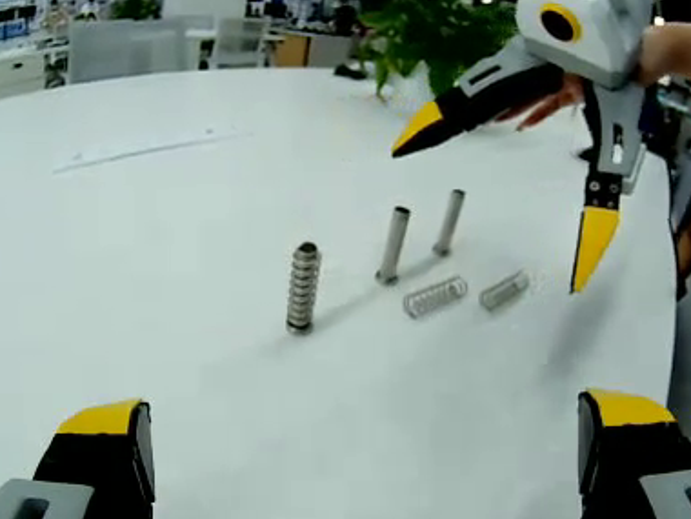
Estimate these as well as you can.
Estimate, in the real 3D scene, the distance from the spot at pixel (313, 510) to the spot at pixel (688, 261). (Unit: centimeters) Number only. 122.8
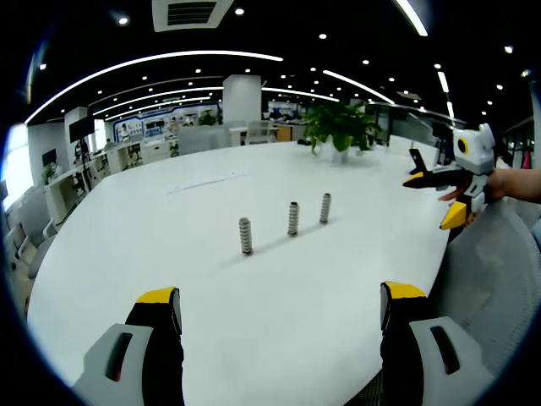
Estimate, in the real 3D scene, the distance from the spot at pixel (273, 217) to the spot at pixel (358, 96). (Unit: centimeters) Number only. 708.7
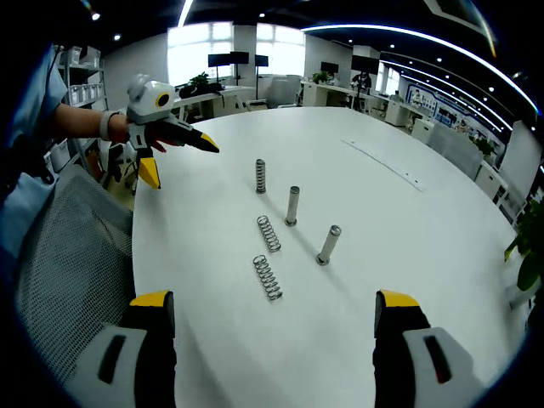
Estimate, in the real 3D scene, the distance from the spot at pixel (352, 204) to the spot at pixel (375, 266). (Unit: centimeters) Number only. 12.2
